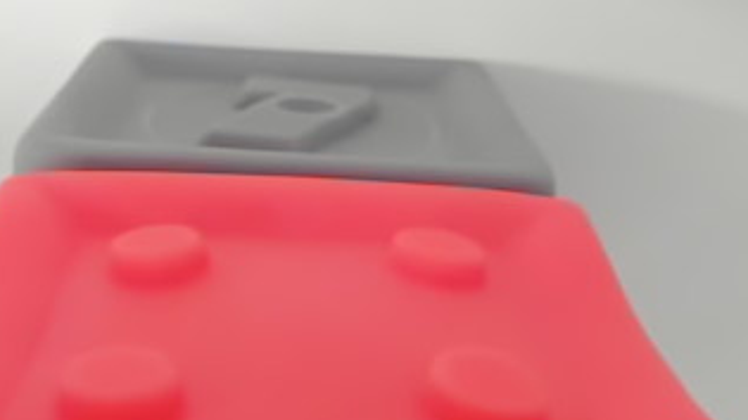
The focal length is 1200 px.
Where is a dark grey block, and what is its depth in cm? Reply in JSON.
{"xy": [148, 105], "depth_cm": 14.4}
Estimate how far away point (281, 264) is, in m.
0.10
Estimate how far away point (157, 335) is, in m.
0.08
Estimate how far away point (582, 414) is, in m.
0.08
